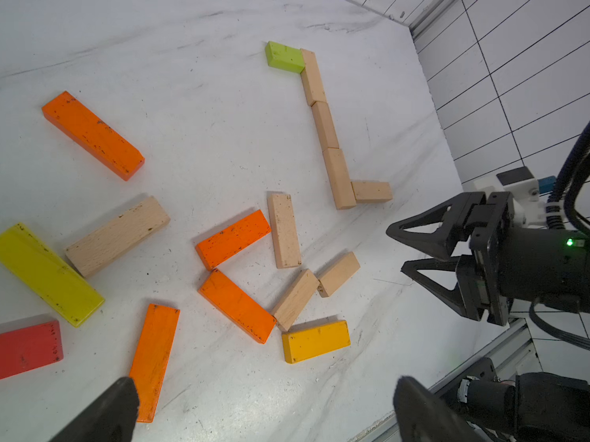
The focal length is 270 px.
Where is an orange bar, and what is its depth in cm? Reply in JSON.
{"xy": [221, 292], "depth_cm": 27.8}
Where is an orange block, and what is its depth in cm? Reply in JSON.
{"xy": [65, 112], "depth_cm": 24.8}
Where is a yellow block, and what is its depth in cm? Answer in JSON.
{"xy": [18, 249], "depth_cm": 21.0}
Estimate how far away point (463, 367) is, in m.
0.454
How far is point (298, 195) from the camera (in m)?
0.375
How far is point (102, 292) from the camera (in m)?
0.242
